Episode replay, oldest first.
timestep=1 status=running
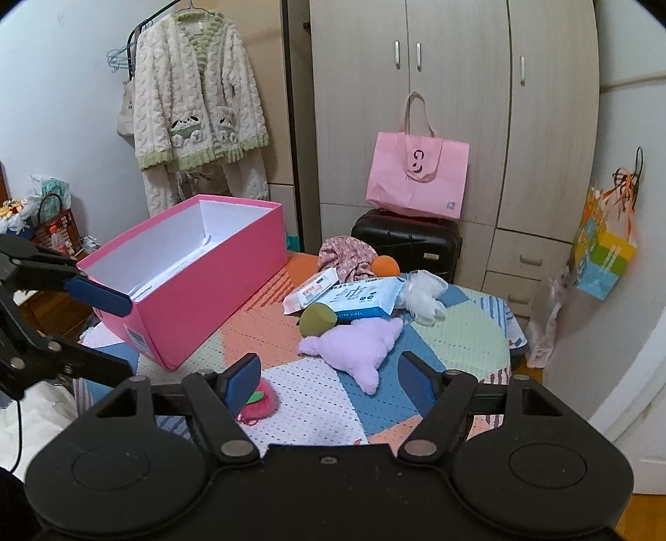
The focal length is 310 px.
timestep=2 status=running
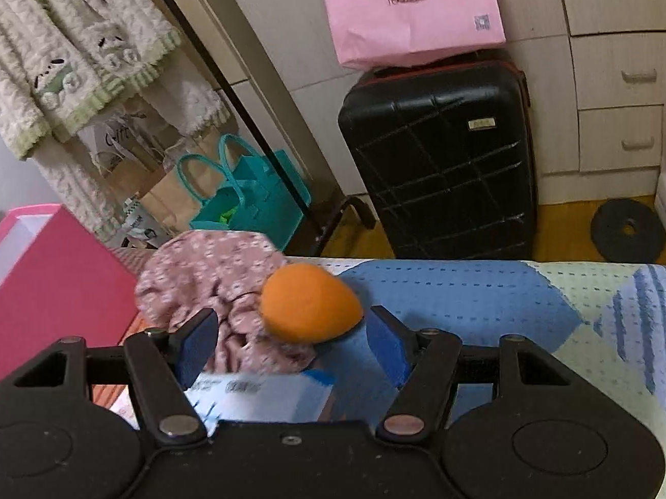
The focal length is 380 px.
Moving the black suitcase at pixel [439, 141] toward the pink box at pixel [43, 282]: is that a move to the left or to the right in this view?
left
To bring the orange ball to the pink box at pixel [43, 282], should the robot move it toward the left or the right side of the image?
left
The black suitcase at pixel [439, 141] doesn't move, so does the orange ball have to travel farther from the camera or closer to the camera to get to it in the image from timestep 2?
farther
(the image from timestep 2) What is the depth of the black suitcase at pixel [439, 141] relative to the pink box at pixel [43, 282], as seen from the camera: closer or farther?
farther
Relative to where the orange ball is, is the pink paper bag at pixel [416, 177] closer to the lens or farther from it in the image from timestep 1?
farther
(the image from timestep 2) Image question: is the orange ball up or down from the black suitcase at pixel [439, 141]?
down
